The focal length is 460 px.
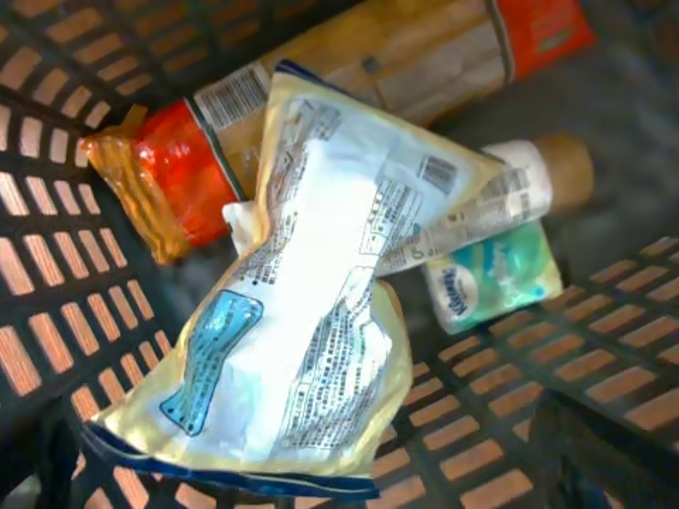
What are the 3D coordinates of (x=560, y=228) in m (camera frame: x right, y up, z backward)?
(0.149, 0.018, -0.319)

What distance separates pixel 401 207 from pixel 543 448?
0.401 feet

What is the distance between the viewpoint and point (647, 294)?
0.848ft

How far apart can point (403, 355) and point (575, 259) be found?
18.2 centimetres

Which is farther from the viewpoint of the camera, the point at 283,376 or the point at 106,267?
the point at 106,267

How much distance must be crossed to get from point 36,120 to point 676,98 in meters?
0.383

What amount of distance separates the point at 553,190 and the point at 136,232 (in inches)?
10.07

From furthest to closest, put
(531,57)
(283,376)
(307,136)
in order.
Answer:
(531,57), (307,136), (283,376)

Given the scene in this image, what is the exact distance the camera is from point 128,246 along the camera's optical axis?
28.2 centimetres

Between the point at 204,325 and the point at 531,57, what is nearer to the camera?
the point at 204,325

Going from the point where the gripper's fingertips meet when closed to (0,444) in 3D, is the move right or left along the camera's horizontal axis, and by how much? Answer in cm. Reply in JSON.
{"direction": "left", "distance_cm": 4.7}

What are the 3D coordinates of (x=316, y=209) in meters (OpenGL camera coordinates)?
(-0.010, 0.019, -0.197)

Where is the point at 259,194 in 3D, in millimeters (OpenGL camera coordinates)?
(-41, 31, -233)

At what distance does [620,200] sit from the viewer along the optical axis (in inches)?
12.67

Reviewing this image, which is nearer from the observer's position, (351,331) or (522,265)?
(351,331)

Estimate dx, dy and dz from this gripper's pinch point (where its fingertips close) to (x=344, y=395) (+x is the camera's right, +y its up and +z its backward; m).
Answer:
(0.009, -0.022, -0.088)

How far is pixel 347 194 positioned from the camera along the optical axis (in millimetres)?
197

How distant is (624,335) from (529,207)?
0.083m

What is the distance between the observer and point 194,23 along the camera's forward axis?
0.780ft

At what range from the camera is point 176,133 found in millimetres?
258

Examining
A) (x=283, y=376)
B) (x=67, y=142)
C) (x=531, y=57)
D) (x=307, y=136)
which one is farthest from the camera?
(x=531, y=57)

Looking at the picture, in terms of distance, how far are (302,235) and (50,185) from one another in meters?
0.143

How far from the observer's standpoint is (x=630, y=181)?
12.66 inches

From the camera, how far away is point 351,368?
0.184m

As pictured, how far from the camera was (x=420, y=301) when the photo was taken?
0.314 m

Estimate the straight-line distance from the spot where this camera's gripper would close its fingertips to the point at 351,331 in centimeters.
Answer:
9.2

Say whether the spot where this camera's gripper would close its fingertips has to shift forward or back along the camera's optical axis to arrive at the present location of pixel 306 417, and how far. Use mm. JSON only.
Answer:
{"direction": "forward", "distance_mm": 84}
